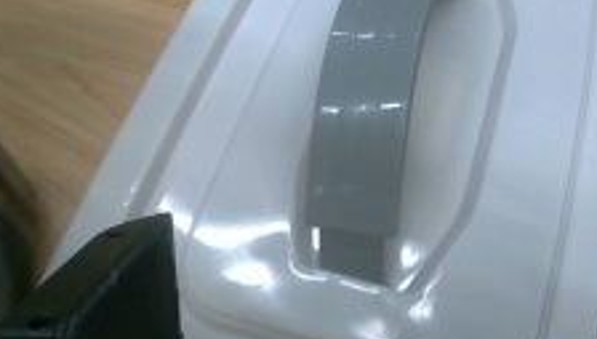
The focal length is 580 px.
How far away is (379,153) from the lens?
13.8cm

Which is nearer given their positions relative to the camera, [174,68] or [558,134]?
[558,134]

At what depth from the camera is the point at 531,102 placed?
183 millimetres

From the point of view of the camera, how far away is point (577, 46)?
0.191m

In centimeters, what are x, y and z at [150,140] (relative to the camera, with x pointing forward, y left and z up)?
(18.9, 4.7, 0.9)

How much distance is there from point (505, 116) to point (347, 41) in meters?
0.065

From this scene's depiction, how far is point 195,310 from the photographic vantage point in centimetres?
16.1

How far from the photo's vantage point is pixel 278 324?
15.6 cm

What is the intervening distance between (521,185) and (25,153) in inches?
6.32

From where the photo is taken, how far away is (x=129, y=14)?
22.9 centimetres

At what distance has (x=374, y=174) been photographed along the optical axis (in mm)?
139

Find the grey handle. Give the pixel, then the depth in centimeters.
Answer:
(374, 132), 13.9 centimeters

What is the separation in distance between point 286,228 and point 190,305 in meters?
0.035

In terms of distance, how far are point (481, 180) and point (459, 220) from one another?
0.60 inches

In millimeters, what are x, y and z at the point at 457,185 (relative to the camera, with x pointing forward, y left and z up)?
(171, -48, -5)

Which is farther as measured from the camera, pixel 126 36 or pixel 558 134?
pixel 126 36

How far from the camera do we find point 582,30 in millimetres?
194

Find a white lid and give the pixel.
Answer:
[409, 236]

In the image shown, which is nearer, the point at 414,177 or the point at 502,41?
the point at 414,177
